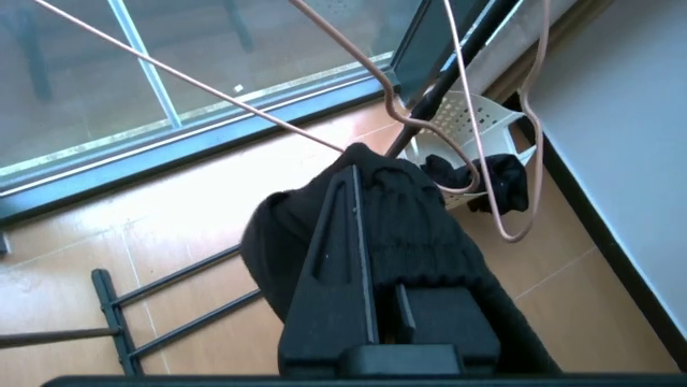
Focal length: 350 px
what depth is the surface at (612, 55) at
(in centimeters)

119.3

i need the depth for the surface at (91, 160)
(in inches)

45.2

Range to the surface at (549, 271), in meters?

1.389

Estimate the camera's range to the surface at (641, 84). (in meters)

1.148

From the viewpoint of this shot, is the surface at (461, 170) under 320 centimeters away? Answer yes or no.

yes

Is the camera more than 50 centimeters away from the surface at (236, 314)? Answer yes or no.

yes

